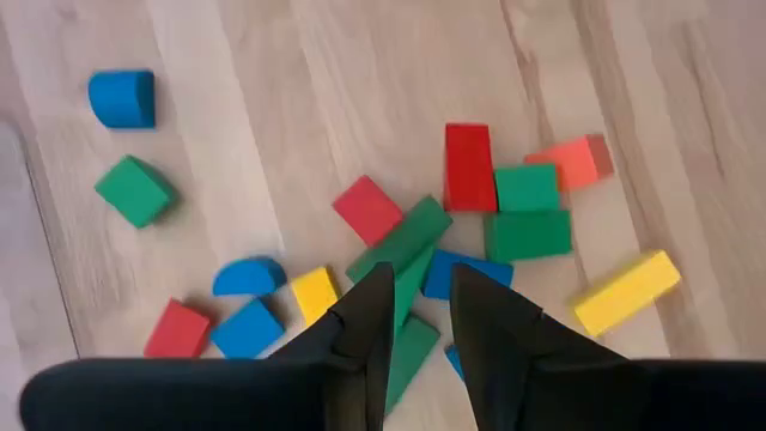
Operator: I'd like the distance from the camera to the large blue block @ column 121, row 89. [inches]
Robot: 9.4 inches
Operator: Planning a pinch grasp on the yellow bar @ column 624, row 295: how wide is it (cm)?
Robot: 2.6 centimeters
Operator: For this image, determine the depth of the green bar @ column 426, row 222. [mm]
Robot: 247 millimeters
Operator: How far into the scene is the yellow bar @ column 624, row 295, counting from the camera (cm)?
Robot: 25.0 centimeters
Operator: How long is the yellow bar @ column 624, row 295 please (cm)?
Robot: 7.2 centimeters
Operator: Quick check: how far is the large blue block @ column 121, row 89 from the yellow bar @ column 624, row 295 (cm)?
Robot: 34.5 centimeters
